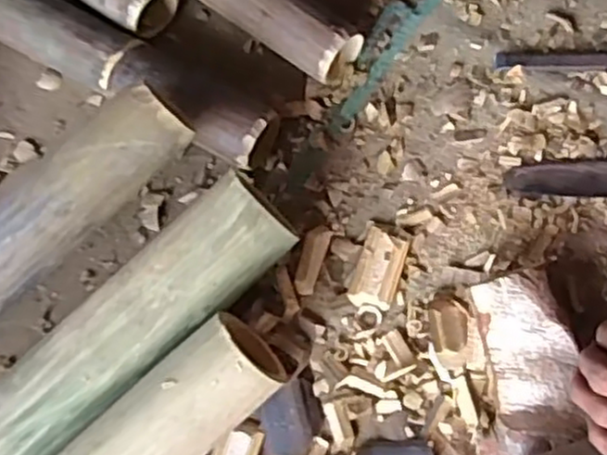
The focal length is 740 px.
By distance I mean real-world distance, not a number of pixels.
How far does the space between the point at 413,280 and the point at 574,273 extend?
13.5cm

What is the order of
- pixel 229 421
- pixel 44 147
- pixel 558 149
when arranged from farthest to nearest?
1. pixel 44 147
2. pixel 558 149
3. pixel 229 421

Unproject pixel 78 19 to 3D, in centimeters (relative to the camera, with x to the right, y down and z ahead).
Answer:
(-18.8, -17.8, 66.9)

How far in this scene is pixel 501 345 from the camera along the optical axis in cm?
54.9

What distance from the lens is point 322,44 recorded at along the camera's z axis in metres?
0.625

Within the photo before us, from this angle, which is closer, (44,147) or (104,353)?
(104,353)

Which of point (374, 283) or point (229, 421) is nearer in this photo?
point (229, 421)

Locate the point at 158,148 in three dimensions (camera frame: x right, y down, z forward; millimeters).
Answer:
(-104, -59, 575)

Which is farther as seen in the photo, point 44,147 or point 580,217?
point 44,147

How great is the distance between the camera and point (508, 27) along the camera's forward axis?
2.109 ft

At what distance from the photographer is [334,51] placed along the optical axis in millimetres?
620

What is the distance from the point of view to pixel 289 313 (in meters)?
0.635

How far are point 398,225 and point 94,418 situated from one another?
269 mm

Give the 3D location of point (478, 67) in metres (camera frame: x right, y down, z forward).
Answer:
(0.155, -0.143, 0.639)

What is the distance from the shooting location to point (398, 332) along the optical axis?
0.609 meters

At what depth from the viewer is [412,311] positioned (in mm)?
612

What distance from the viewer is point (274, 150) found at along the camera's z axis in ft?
2.194

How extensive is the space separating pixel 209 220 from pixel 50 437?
18.9 centimetres

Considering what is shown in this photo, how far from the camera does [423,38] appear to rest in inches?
25.71

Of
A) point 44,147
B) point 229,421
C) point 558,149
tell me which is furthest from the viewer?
point 44,147

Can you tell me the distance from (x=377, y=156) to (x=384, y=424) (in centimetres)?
22.5

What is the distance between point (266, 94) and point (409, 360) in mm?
265

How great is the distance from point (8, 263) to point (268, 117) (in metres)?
0.219
